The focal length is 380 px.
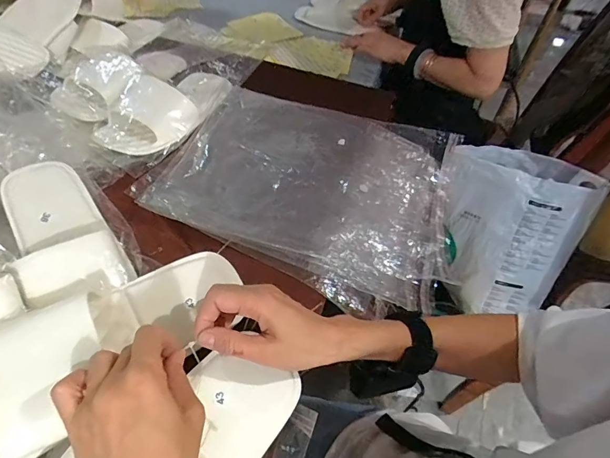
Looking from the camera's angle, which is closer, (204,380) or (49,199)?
(204,380)

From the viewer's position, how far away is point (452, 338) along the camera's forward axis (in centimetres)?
36.2

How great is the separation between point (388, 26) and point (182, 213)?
100.8 centimetres

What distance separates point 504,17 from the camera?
2.331ft

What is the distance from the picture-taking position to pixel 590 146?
806 mm

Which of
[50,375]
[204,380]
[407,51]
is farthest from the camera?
[407,51]

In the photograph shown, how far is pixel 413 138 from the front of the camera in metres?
0.61

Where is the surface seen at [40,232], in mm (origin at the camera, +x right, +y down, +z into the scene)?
(-282, 4, 392)

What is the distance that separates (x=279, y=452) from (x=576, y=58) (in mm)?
1141

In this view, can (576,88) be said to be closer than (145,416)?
No

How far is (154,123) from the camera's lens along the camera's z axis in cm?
52.1

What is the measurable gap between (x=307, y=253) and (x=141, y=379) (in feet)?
0.81

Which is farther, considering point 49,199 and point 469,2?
point 469,2

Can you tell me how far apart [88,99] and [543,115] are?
1131mm

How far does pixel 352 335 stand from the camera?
1.084 ft

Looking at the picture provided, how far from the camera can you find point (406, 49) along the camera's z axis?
0.88 m

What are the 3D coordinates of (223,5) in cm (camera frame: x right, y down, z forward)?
(-32.8, -90.0, 150.7)

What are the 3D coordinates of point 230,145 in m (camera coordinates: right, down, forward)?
(-0.111, -0.122, 0.550)

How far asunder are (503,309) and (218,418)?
643 mm

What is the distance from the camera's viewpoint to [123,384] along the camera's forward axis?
0.23 m

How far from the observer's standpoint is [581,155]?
0.82 meters

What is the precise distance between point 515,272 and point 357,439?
0.45 m

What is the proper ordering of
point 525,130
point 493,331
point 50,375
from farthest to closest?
point 525,130
point 493,331
point 50,375
